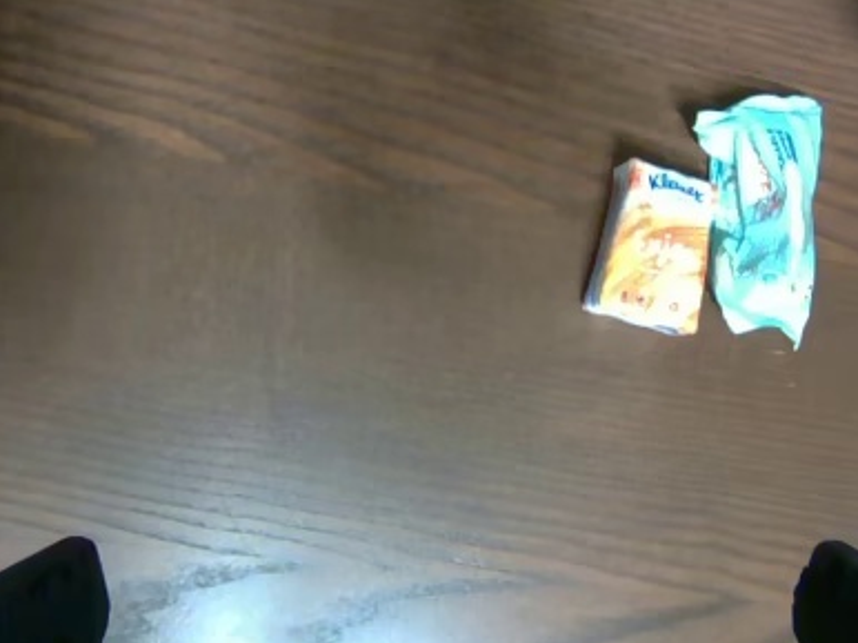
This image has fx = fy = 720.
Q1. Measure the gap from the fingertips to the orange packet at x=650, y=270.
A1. From the end effector fingertips to the orange packet at x=650, y=270 it is 26.2 cm.

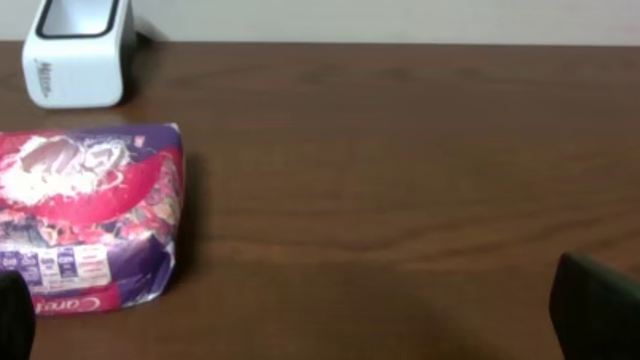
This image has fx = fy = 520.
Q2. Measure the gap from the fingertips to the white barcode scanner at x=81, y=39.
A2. From the end effector fingertips to the white barcode scanner at x=81, y=39 it is 42.5 cm.

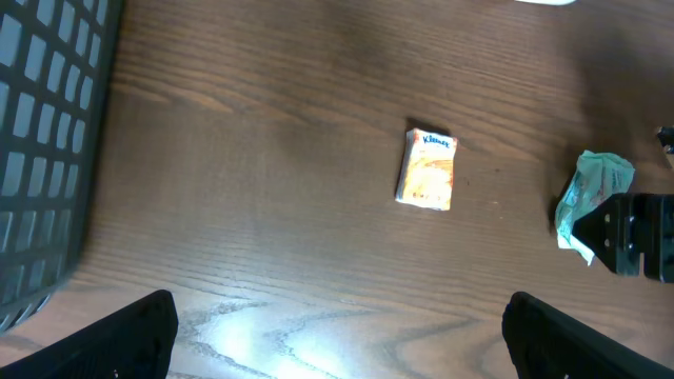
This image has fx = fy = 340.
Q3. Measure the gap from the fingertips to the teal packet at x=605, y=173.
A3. From the end effector fingertips to the teal packet at x=605, y=173 it is 40.0 cm.

